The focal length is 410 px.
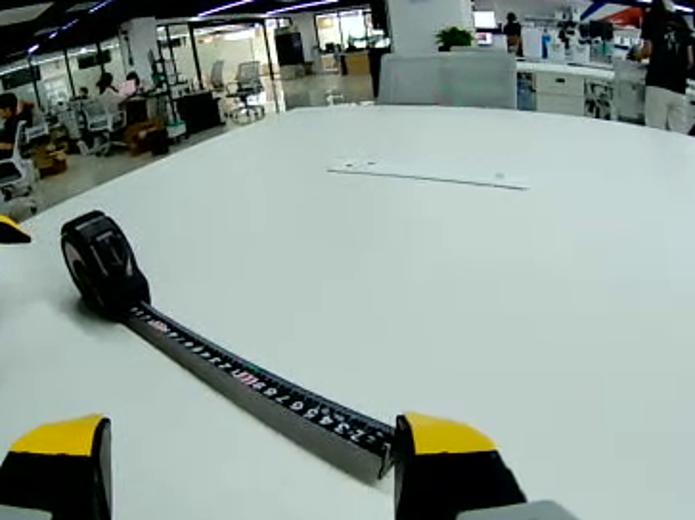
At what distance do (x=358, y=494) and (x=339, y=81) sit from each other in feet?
19.399

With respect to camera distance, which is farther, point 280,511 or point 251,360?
point 251,360

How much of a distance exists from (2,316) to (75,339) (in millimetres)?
126

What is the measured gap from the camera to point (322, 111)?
111.9cm

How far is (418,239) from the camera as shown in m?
0.395

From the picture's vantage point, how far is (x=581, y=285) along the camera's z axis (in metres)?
0.302

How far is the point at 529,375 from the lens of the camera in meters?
0.230

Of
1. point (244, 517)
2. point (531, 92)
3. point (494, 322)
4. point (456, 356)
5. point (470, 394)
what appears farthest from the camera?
point (531, 92)

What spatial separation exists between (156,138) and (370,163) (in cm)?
440.1

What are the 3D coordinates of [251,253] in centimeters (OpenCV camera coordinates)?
(-9.4, -0.6, 39.2)

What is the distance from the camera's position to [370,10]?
5028mm

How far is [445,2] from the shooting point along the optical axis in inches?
174.03

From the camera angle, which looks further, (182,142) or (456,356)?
(182,142)

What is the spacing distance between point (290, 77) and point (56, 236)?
5343mm

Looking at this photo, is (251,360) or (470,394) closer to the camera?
(470,394)

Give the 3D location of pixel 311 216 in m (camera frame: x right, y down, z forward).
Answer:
(-0.041, -0.049, 0.459)

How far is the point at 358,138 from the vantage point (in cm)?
78.1

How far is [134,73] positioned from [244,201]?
5614 millimetres

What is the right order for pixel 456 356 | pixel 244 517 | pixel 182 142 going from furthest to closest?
1. pixel 182 142
2. pixel 456 356
3. pixel 244 517

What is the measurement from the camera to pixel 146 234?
452 millimetres

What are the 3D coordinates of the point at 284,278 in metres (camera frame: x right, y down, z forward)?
(-0.055, 0.016, 0.350)

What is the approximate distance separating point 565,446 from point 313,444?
140 mm

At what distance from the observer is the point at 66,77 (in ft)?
13.847
